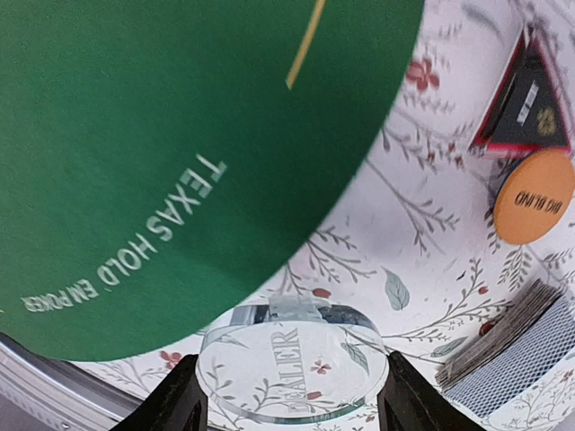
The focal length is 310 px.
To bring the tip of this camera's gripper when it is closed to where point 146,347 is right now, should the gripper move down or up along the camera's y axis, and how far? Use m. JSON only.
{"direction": "down", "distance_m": 0.021}

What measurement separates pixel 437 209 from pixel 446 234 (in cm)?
1.4

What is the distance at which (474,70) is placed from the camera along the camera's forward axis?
0.316 ft

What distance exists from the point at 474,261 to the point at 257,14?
14.1 centimetres

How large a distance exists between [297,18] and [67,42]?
0.307ft

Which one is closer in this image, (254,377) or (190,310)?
(254,377)

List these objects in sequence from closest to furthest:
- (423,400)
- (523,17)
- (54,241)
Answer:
(423,400), (523,17), (54,241)

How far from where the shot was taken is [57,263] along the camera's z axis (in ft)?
0.410

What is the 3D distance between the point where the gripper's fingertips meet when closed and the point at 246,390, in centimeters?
1.9

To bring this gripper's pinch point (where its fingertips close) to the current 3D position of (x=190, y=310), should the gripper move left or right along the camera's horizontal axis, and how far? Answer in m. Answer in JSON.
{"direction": "left", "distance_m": 0.047}

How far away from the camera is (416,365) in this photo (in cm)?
15.2

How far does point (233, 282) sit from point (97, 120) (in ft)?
0.290

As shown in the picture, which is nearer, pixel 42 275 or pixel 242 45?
pixel 242 45

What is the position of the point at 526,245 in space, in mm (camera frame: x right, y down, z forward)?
(123, 17, 125)

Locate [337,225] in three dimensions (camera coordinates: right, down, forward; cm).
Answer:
(1.9, 0.5, 12.0)

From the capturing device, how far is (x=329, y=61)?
0.096m

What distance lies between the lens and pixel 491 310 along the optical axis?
0.457ft

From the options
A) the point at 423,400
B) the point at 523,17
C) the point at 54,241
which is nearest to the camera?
the point at 423,400

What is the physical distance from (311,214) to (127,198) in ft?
0.246

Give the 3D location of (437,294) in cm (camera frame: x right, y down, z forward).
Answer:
(7.2, 4.0, 13.4)

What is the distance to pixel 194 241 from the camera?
0.120 metres

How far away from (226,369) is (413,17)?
139mm

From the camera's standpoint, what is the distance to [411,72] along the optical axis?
3.87 inches

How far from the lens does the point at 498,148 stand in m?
0.104

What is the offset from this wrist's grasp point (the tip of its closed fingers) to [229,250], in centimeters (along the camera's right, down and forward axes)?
(-2.5, -3.8, 2.8)

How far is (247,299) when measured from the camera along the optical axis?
13.3 centimetres

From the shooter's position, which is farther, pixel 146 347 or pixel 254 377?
pixel 146 347
